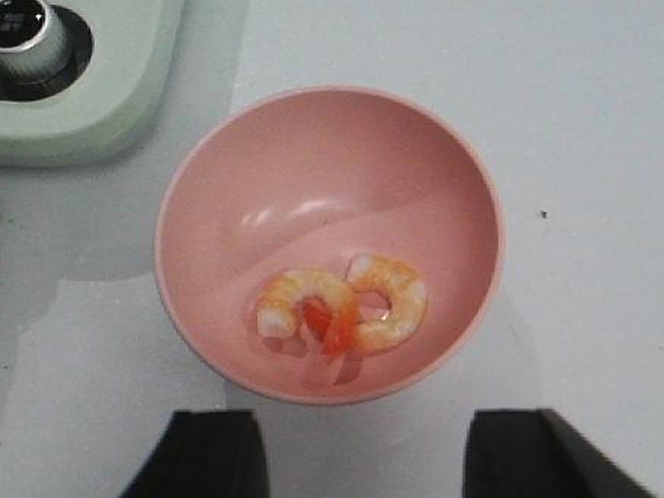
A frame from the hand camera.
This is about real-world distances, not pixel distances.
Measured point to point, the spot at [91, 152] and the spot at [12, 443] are 13.0 cm apart.
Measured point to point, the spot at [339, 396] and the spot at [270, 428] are 7.1 cm apart.
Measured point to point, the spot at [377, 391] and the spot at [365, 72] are 19.5 cm apart.
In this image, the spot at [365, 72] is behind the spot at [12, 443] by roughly 6.8 cm.
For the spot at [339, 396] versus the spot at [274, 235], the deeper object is the spot at [274, 235].
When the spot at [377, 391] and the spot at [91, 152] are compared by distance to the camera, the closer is the spot at [377, 391].
